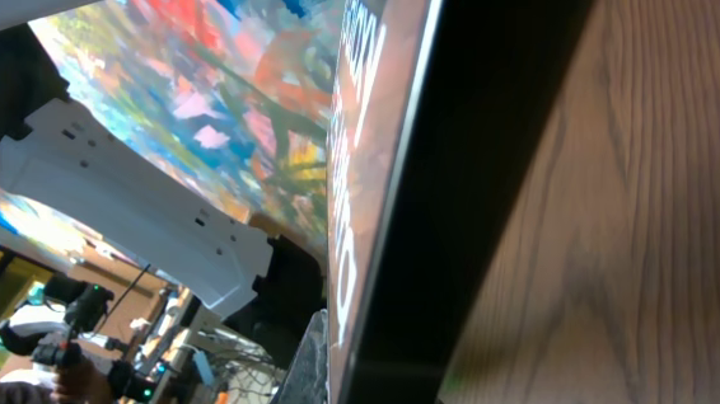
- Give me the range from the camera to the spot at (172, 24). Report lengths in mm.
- About 974 millimetres.
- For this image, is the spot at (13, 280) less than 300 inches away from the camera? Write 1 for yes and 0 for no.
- 1
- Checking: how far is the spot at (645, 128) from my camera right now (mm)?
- I'd estimate 308 millimetres.
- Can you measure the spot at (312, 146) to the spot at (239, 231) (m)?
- roughly 0.903 metres
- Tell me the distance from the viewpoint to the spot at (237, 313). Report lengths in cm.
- Around 32.4 centimetres.
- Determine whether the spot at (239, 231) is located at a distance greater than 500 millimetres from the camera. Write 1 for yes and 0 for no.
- 0
